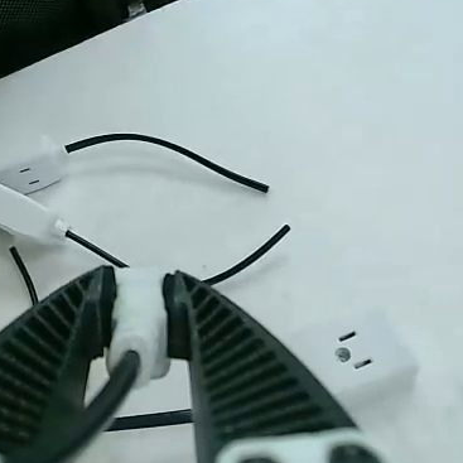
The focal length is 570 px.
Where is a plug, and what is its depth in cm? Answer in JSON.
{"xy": [139, 332], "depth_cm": 11.9}
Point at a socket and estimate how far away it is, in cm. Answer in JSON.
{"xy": [366, 358], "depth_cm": 22.5}
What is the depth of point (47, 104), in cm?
39.7
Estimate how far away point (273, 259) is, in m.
0.280
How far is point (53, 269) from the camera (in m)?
0.315
